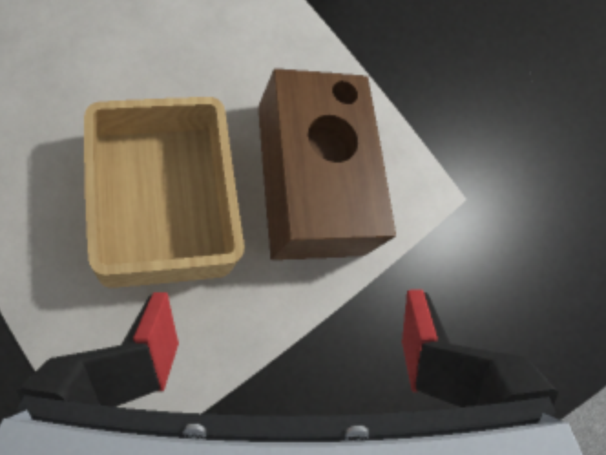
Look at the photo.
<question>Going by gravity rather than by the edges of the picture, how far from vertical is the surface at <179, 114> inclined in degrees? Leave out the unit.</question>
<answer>1</answer>
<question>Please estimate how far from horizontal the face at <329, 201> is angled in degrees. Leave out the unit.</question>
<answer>0</answer>
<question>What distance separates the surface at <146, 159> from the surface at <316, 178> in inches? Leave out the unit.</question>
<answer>4</answer>
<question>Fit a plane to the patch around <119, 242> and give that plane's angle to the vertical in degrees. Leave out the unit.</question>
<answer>90</answer>
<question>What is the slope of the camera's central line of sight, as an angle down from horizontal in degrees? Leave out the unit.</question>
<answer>66</answer>
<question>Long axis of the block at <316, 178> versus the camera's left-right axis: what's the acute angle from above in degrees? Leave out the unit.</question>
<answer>84</answer>
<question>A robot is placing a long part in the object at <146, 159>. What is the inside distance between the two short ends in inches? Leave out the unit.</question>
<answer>3</answer>
